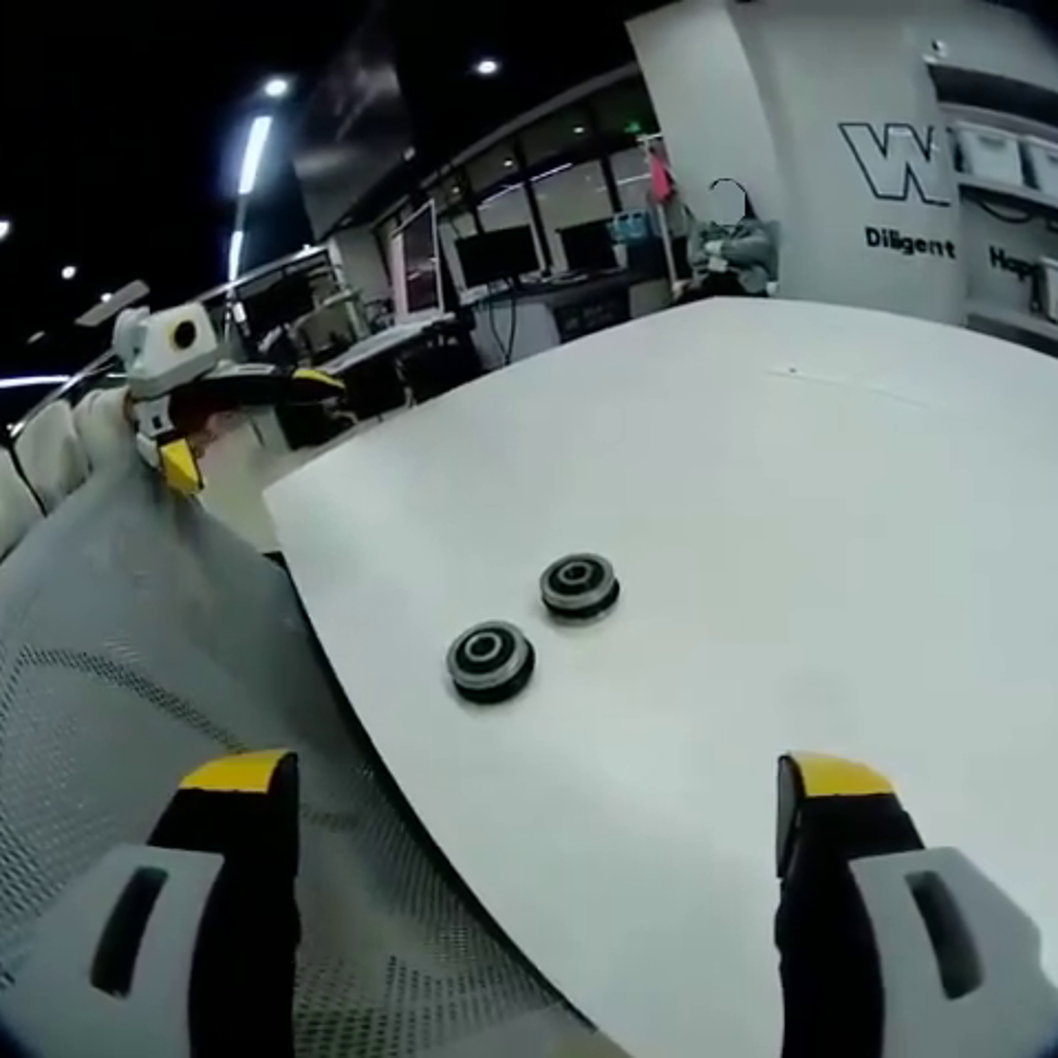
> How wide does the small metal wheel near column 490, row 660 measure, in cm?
4.3
